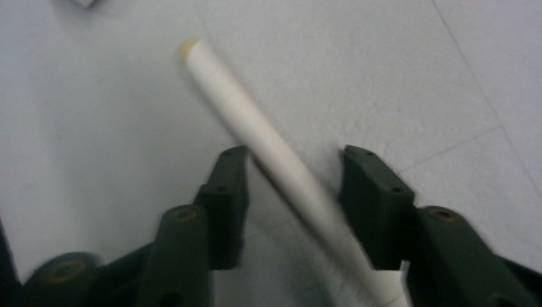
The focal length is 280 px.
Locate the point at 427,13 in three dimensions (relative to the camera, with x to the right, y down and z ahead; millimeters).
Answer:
(66, -58, 114)

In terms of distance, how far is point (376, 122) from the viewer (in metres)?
0.111

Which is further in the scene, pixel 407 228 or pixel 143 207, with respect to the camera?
pixel 143 207

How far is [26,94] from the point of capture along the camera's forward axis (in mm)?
118

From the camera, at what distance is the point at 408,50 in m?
0.113

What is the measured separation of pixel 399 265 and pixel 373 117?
0.060m

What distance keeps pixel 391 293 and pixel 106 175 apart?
11.5cm

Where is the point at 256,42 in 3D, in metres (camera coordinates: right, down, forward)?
(-0.006, -0.046, 0.115)

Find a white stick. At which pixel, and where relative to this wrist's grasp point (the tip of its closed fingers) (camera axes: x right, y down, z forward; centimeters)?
(256,128), offset (-1.4, -1.8, -0.2)

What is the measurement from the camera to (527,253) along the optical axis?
0.344ft

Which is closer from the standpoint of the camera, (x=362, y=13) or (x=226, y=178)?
(x=226, y=178)

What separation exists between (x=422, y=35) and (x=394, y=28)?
1.2 centimetres

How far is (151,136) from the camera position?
11.4cm

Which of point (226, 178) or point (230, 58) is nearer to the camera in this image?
point (226, 178)

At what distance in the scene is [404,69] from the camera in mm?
112

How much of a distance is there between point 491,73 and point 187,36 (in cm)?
12.6

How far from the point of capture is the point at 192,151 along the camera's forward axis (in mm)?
112

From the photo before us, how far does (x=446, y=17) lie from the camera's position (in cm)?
11.4
